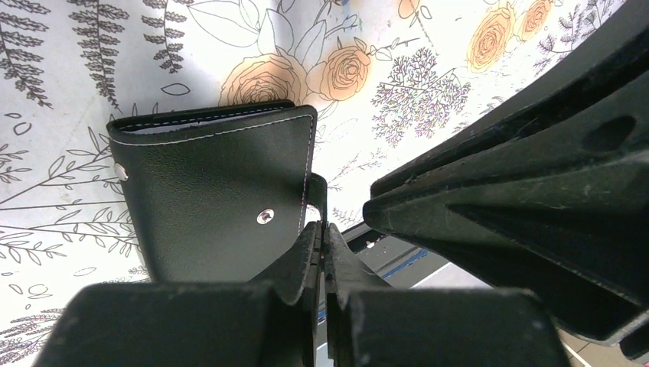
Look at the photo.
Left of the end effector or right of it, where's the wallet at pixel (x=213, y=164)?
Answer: left
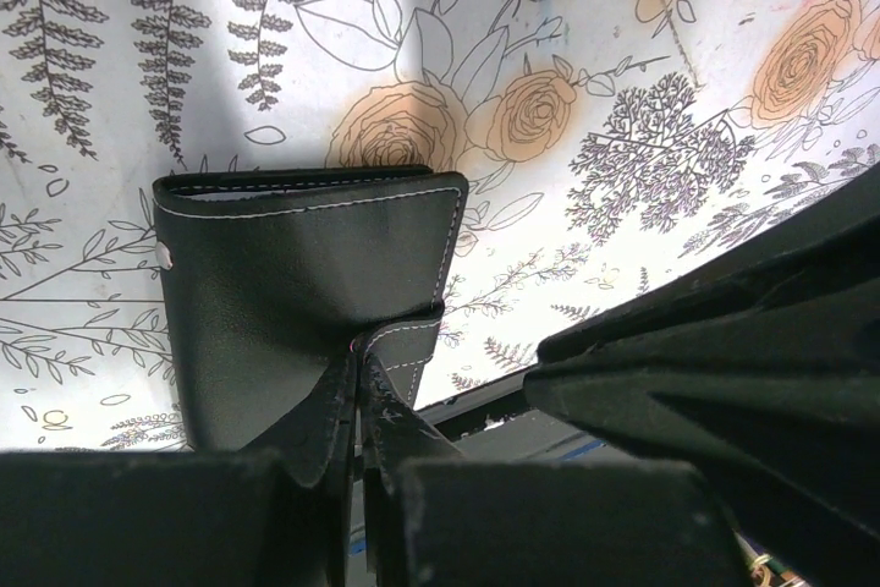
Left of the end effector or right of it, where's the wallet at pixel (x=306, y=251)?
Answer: left
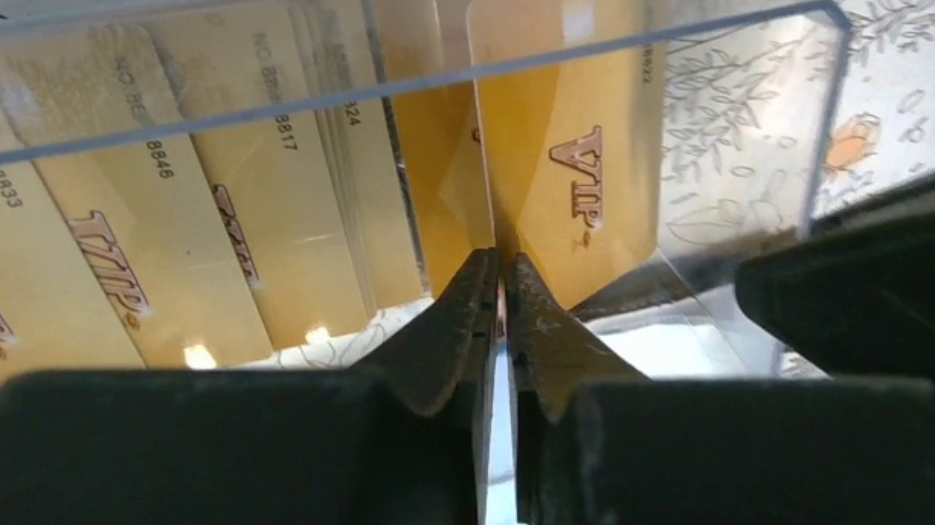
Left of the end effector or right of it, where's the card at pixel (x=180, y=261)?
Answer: left
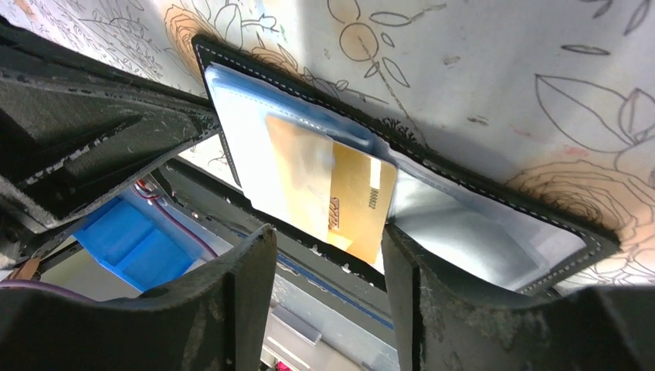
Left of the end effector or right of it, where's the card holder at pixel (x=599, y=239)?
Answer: right
